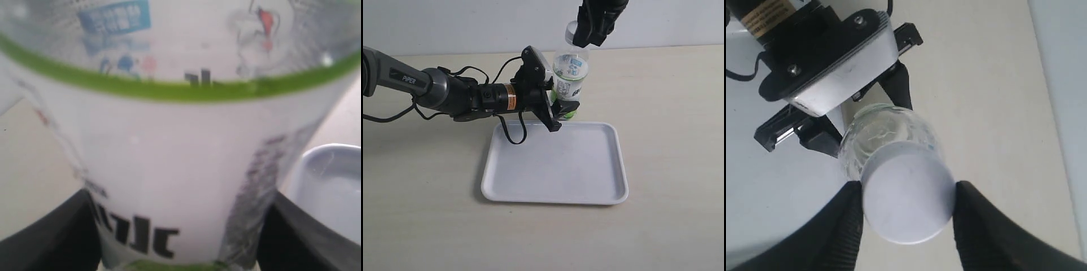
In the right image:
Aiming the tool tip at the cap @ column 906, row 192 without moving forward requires 0.1 centimeters left and 1.3 centimeters up.
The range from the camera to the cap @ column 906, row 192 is 10.5 centimeters.
